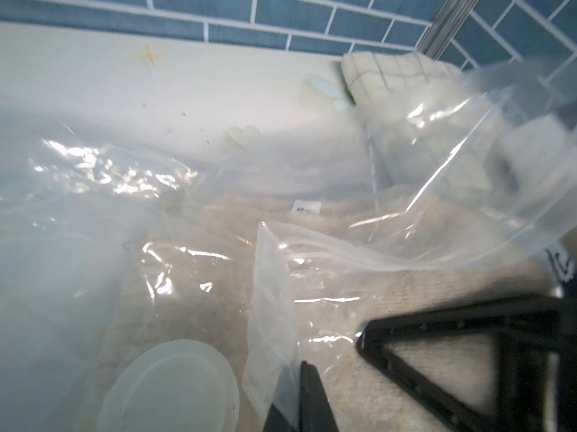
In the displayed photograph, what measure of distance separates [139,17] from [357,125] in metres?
0.280

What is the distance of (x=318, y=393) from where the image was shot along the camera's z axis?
7.2 centimetres

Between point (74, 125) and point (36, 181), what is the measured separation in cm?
5.6

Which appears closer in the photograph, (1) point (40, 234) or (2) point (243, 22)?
(1) point (40, 234)

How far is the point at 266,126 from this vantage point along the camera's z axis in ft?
0.881

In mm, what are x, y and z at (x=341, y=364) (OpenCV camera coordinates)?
(31, 80, 133)

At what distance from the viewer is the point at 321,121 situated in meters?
0.298

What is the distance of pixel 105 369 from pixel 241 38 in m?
0.383

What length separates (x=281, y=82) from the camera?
0.316m

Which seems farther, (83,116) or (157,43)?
(157,43)

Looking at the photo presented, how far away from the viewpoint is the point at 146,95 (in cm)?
24.5

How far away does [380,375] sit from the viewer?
0.410 feet

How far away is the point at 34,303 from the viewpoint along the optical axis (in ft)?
0.461

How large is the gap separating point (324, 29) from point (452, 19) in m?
0.243

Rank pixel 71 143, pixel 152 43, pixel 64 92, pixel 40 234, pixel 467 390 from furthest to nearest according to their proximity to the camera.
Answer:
1. pixel 152 43
2. pixel 64 92
3. pixel 71 143
4. pixel 40 234
5. pixel 467 390

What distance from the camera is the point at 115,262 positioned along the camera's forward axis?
161 millimetres

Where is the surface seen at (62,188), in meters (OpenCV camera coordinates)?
(-0.157, -0.017, 0.177)

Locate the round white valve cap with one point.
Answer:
(169, 388)

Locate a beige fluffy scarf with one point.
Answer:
(221, 232)
